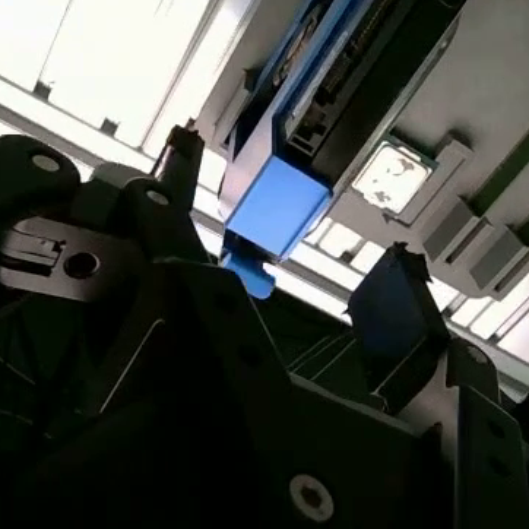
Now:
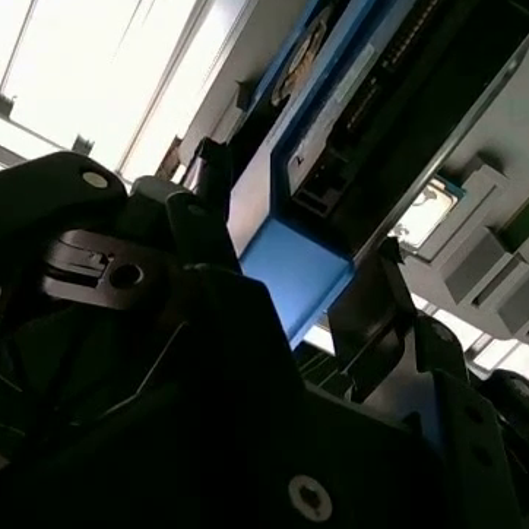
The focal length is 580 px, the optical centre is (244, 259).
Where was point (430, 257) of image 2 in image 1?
[409, 222]
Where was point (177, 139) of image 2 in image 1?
[191, 119]
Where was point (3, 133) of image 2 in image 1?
[42, 114]
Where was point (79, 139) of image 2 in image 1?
[107, 120]
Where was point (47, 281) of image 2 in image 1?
moved
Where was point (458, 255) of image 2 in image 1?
[433, 220]
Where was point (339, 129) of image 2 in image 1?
[321, 91]
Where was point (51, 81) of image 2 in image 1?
[85, 68]
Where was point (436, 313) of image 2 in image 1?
hidden
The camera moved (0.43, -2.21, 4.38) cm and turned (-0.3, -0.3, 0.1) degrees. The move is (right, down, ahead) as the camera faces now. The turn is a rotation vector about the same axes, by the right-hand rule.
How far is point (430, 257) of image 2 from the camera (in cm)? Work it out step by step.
Same point in image 1: (409, 222)
Lens distortion: small
Corrected for the turn = (409, 222) rotated by (0.3, 0.3, -0.1) degrees = (412, 219)
Shift in y = 219 − 257 = -38 px
Pixels from centre = 219 − 259 = -40 px
Depth = (focal length × move down − pixels from centre × move ahead) / shift = (580 × (-2.21) − (-40) × 4.38) / (-38) = (-1281.8 − (-175.2)) / (-38) = -1106.6 / (-38) = 29.1 cm
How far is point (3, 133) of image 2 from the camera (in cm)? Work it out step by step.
Same point in image 1: (42, 114)
Lens distortion: small
Corrected for the turn = (42, 114) rotated by (0.3, 0.3, -0.1) degrees = (45, 111)
Shift in x = 45 − 3 = 42 px
Pixels from centre = 45 − 244 = -199 px
Depth = (focal length × move right − pixels from centre × move ahead) / shift = (580 × 0.43 − (-199) × 4.38) / 42 = (249.4 − (-871.62)) / 42 = 1121.02 / 42 = 26.7 cm
